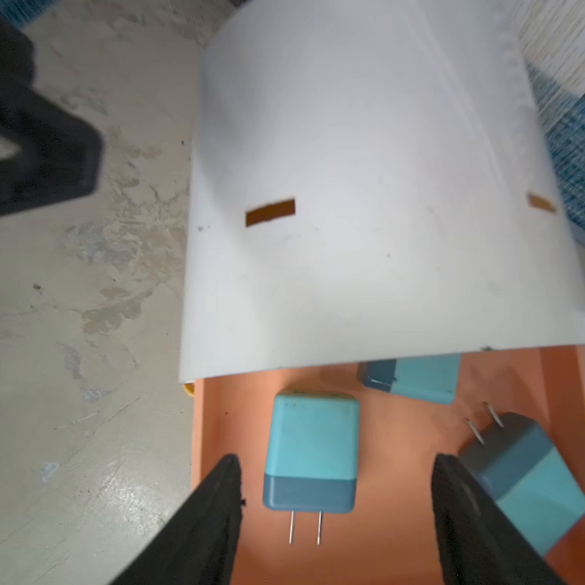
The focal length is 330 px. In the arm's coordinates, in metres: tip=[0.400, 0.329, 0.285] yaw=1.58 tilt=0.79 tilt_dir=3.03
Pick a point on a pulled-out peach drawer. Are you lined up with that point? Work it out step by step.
Pulled-out peach drawer: at (403, 445)
Spot straight below the gripper: (326, 452)
Error right in the image ≈ 0.044 m
Error up in the image ≈ 0.000 m
Image right, in the arm's axes = (cos(yaw), sin(yaw)) = (cos(1.58), sin(1.58)) = (-0.009, 1.000)
Image up, in the arm's axes = (-sin(yaw), cos(yaw)) = (-1.000, -0.009)
Move = error right × image right + error up × image up = 0.044 × (-0.009, 1.000) + 0.000 × (-1.000, -0.009) = (0.000, 0.044) m
Target = tip + move = (0.400, 0.329) + (0.000, 0.044) = (0.400, 0.373) m
Distance to move = √(0.000² + 0.044²) = 0.044 m
Lined up (within 0.02 m)? 0.044 ≥ 0.02, so no
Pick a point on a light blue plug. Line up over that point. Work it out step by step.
Light blue plug: at (312, 440)
Spot straight below the gripper: (326, 452)
Error right in the image ≈ -0.006 m
Error up in the image ≈ 0.004 m
Image right, in the arm's axes = (cos(yaw), sin(yaw)) = (cos(1.58), sin(1.58)) = (-0.009, 1.000)
Image up, in the arm's axes = (-sin(yaw), cos(yaw)) = (-1.000, -0.009)
Move = error right × image right + error up × image up = -0.006 × (-0.009, 1.000) + 0.004 × (-1.000, -0.009) = (-0.004, -0.006) m
Target = tip + move = (0.400, 0.329) + (-0.004, -0.006) = (0.396, 0.323) m
Distance to move = √((-0.004)² + (-0.006)²) = 0.007 m
Lined up before moving (within 0.02 m)? 0.007 < 0.02, so yes
